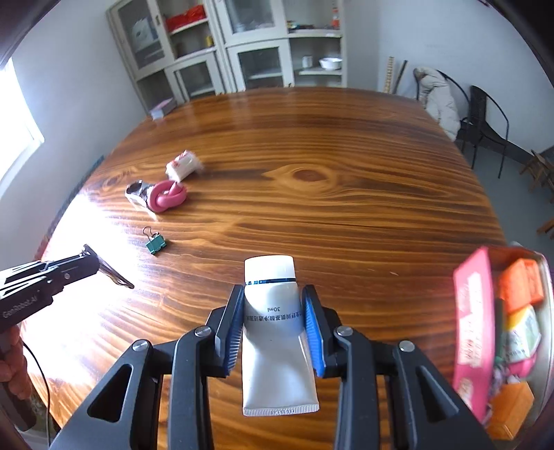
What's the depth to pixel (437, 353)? Looks like 0.137 metres.
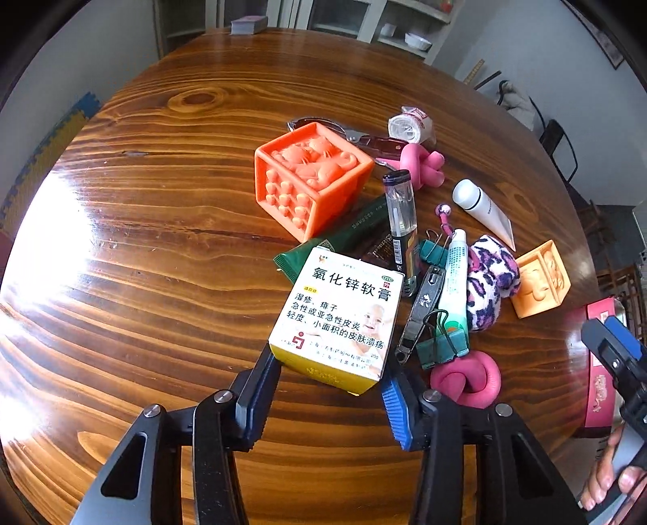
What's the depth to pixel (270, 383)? Looks like 0.089 metres.
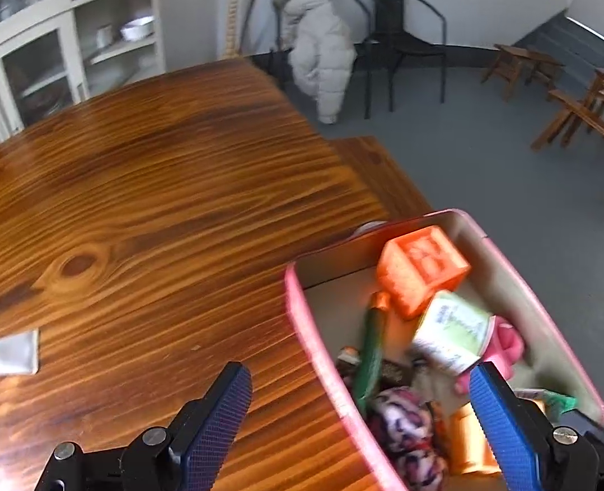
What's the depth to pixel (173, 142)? Looks like 0.449 metres.
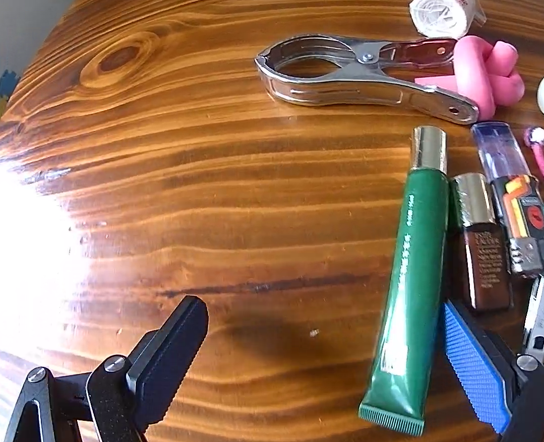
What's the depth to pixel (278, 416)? Looks like 0.110 metres.
